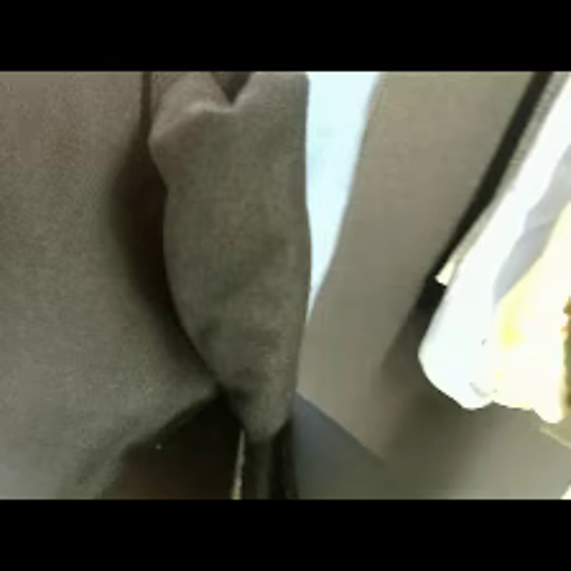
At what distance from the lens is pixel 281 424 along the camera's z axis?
0.449 ft

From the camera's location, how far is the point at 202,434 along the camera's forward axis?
12.4cm
